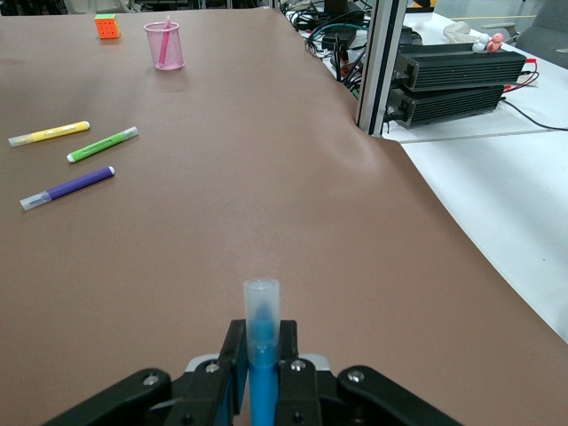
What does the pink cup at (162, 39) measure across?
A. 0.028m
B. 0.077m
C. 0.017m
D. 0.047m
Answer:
B.
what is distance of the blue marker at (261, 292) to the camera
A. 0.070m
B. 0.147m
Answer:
B.
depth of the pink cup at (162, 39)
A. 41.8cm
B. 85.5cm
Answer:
B.
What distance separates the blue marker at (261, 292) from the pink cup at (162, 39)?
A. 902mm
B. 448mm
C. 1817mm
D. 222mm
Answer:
A.
